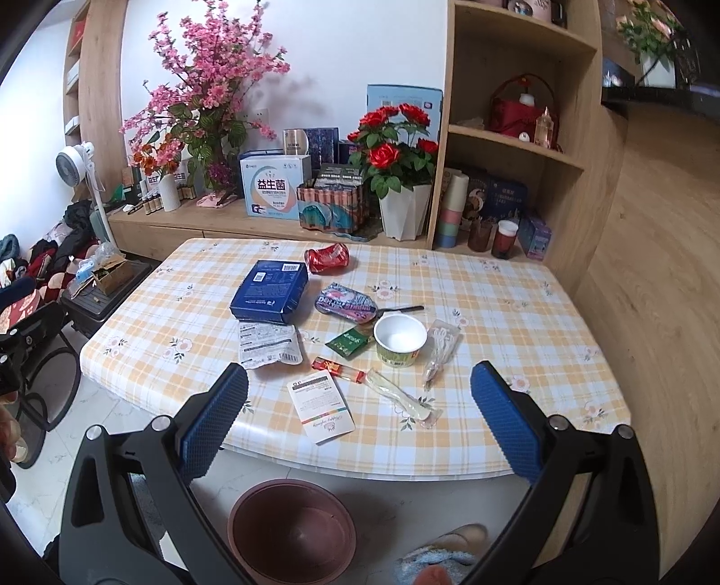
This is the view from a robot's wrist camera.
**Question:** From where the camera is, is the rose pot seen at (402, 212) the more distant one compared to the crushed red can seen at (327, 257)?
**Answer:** yes

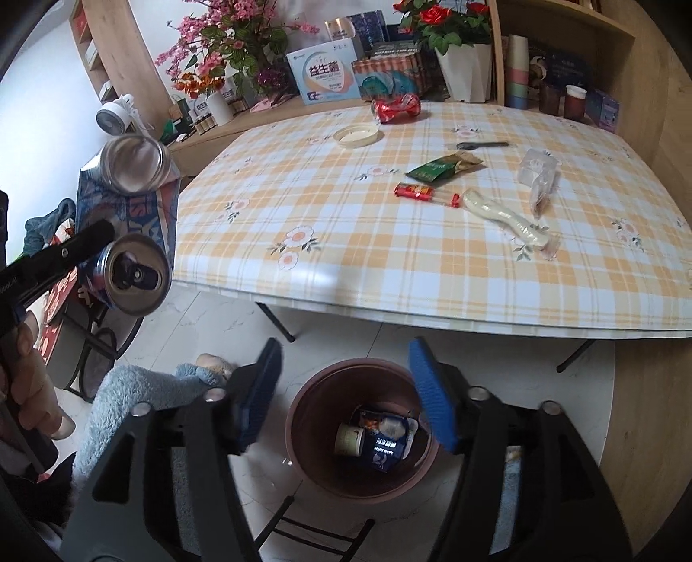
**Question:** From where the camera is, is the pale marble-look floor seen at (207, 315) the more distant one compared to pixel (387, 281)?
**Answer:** yes

